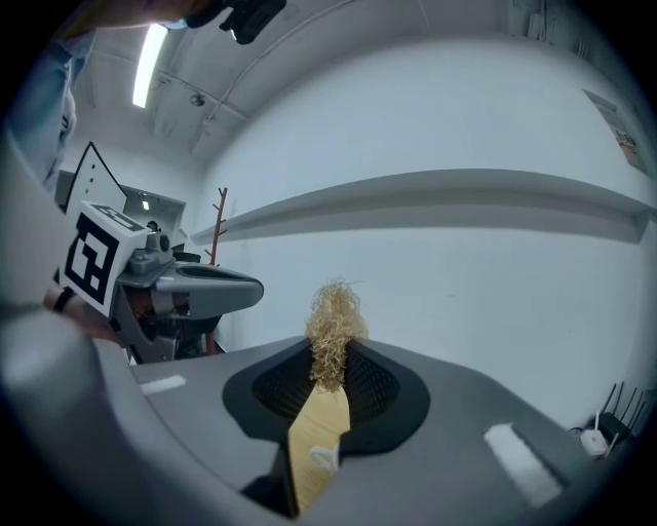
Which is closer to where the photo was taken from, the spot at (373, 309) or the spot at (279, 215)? spot at (373, 309)
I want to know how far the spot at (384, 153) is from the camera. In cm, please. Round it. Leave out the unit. 51
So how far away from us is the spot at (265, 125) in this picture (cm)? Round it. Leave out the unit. 111
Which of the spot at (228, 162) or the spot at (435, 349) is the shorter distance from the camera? spot at (435, 349)
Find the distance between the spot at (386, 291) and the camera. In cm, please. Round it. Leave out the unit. 62
